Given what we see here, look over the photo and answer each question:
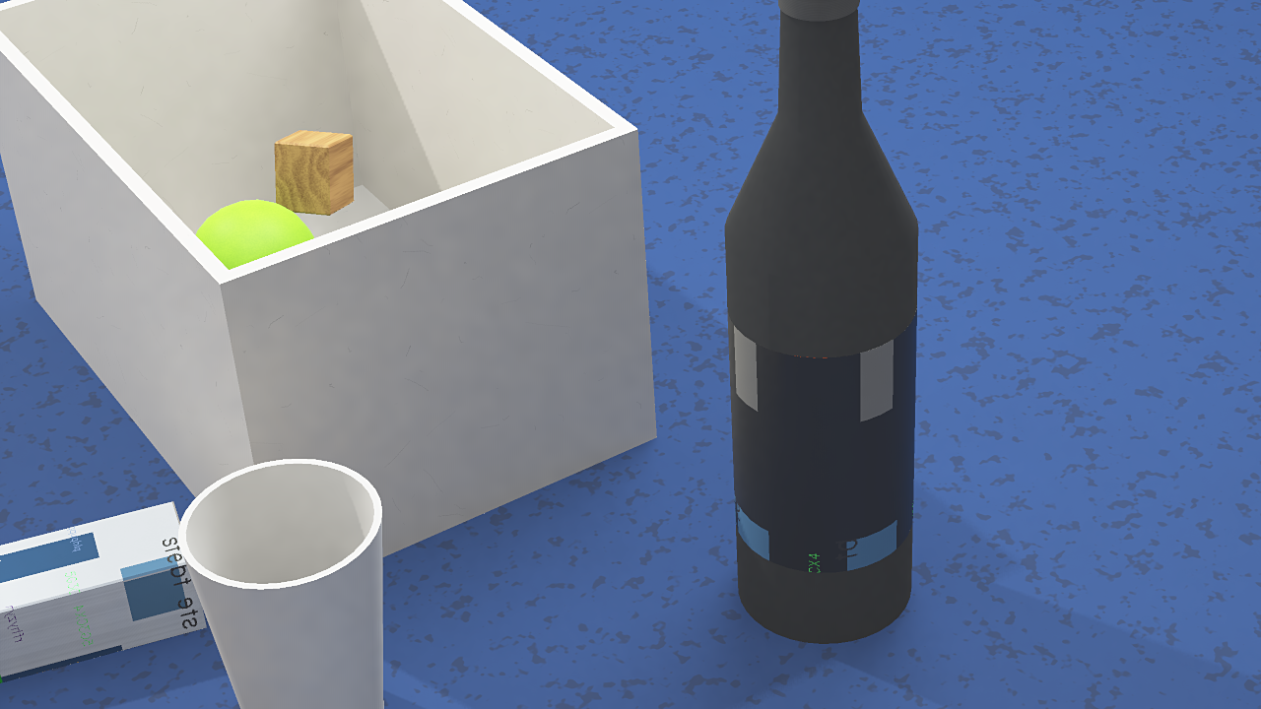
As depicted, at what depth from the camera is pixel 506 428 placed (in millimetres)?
1060

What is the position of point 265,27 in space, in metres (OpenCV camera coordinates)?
(-0.193, -0.173, 1.235)

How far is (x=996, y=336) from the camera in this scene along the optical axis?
1169mm

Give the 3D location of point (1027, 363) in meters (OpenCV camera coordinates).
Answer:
(0.195, 0.005, 1.149)

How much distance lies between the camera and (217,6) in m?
1.213

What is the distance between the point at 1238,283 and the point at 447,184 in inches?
16.14

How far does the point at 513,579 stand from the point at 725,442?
0.135 meters

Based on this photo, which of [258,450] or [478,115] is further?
[478,115]

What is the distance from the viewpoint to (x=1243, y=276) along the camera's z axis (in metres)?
1.201

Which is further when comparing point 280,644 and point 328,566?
point 328,566

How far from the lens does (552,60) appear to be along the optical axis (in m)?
1.432

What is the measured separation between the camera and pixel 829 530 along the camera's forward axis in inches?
37.65

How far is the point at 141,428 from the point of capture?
3.751 feet

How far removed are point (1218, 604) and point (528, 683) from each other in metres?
0.297

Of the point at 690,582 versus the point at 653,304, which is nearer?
the point at 690,582

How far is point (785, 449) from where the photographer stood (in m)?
0.937

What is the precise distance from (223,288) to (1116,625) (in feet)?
1.314
